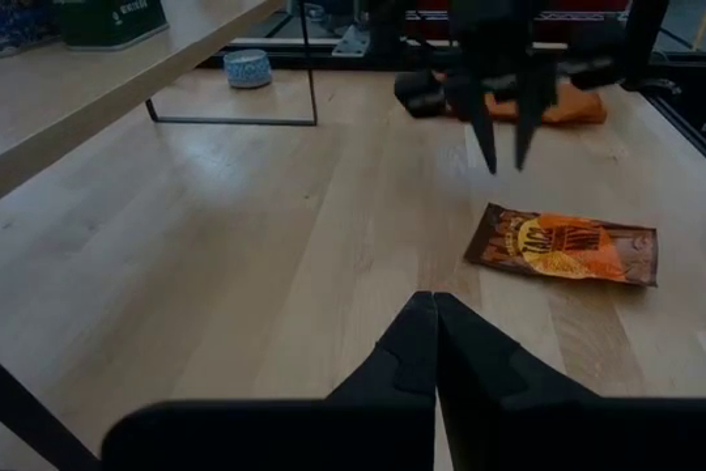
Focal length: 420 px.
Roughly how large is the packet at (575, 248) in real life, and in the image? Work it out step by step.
Physical size ≈ 12.2 cm
Opposite edges: (475, 234), (656, 261)
Apparent size = √((656 - 475)² + (261 - 234)²) = 183 px
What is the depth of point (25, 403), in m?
0.145
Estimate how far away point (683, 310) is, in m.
0.270
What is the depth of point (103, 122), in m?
0.175
